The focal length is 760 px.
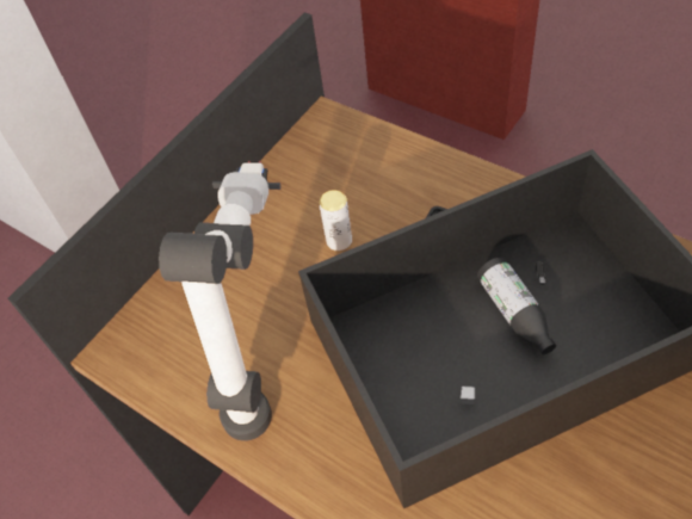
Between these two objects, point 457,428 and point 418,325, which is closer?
point 457,428

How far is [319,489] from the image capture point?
1.276 meters

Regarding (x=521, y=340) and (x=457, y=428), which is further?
(x=521, y=340)

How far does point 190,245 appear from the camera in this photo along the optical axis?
3.351 ft

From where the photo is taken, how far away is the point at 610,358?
1364 millimetres

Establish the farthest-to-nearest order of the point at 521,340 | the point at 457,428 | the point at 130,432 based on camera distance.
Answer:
the point at 130,432
the point at 521,340
the point at 457,428

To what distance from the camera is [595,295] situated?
1.443 meters

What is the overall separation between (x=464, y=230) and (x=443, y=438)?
38.8 centimetres

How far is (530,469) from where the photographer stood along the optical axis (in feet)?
4.144

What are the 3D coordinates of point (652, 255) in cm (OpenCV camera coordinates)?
(54.6, -0.6, 137.0)

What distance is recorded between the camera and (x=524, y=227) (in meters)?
1.521

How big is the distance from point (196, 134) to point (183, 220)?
189 millimetres

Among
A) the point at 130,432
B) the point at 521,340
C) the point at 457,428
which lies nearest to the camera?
the point at 457,428

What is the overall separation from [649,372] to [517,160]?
1726 millimetres

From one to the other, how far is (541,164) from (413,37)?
0.667 m

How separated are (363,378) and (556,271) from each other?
434 mm

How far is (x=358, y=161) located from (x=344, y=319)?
16.29 inches

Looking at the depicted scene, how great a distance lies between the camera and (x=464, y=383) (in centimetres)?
136.2

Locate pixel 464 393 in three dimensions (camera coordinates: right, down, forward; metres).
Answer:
(0.206, 0.232, 1.326)

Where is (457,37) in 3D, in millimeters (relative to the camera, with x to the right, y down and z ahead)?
(393, -782, 2695)

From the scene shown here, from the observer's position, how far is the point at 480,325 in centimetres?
142.9

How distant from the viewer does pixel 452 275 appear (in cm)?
150.1
